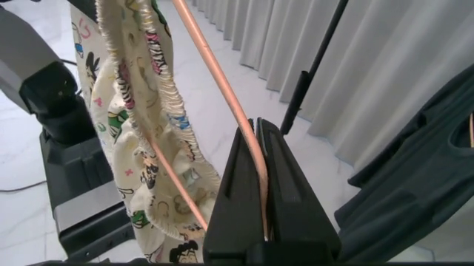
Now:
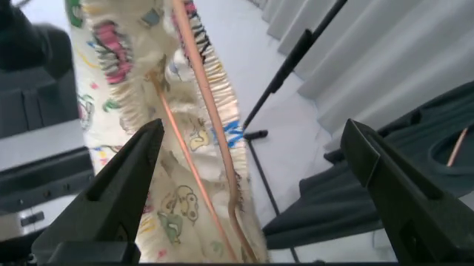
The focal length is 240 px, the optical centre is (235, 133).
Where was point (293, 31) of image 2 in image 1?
[290, 79]
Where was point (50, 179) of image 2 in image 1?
[111, 229]
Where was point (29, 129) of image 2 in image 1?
[90, 188]
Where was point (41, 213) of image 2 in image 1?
[107, 259]
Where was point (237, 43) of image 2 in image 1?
[242, 101]
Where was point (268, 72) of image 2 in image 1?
[276, 120]
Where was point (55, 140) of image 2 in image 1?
[113, 193]
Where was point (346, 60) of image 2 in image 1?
[344, 94]
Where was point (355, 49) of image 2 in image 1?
[350, 83]
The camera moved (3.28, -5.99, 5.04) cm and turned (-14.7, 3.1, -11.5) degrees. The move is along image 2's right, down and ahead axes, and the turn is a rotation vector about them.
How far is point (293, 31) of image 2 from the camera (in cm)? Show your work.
Same point in image 1: (290, 79)
Lens distortion: small
Without the rotation = (290, 79) rotated by (14.7, -3.1, 11.5) degrees = (298, 23)
Shift in y = 23 - 31 = -8 px, too small to triangulate
Depth ≈ 158.1 cm
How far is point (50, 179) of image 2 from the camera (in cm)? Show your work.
Same point in image 1: (111, 229)
Lens distortion: small
Without the rotation = (111, 229) rotated by (14.7, -3.1, 11.5) degrees = (91, 138)
Shift in x = 91 - 50 = 41 px
Pixels from centre = 91 - 235 = -144 px
Depth = (focal length × move right - pixels from centre × move ahead) / shift = (240 × 3.28 - (-144) × 5.04) / 41 = (787.2 - (-725.76)) / 41 = 1512.96 / 41 = 36.9 cm
